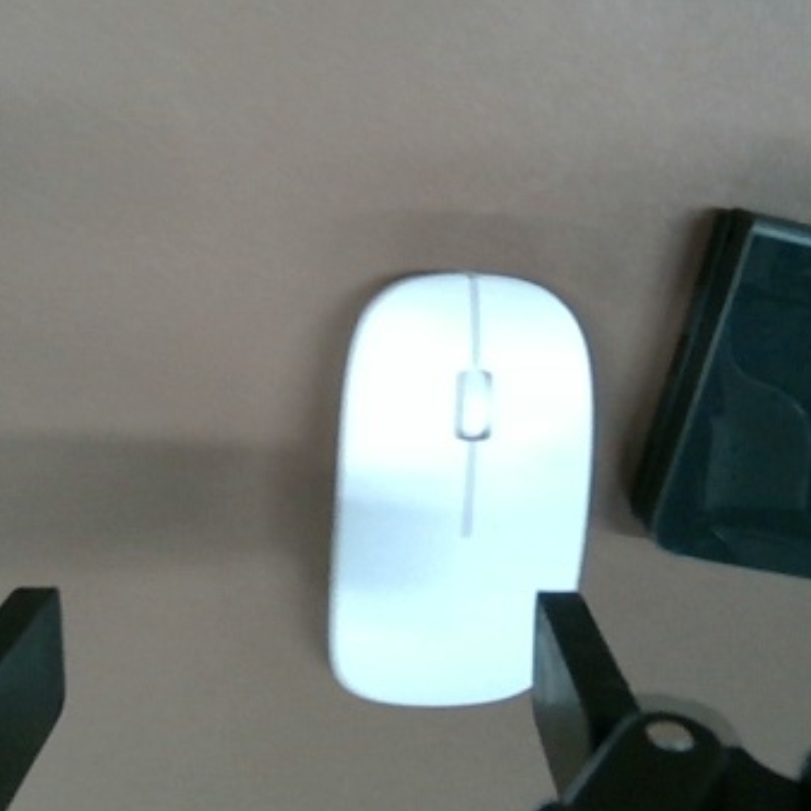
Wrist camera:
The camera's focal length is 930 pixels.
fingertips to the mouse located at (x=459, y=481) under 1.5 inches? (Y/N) N
